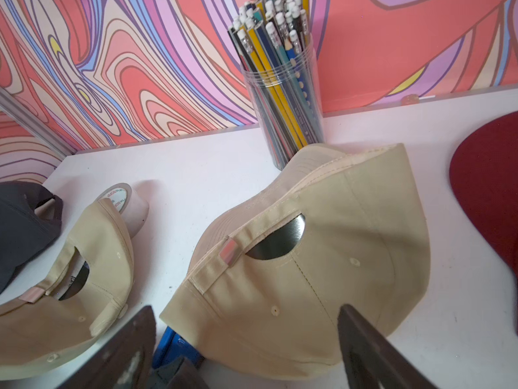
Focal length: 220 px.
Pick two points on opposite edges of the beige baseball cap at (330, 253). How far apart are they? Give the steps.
Actual size ≈ 20.0 cm
Opposite edges: (204, 358), (415, 183)
Size in the image = √((415 - 204)² + (358 - 183)²) = 274 px
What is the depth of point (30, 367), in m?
0.22
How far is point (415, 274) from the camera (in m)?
0.17
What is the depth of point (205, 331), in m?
0.19
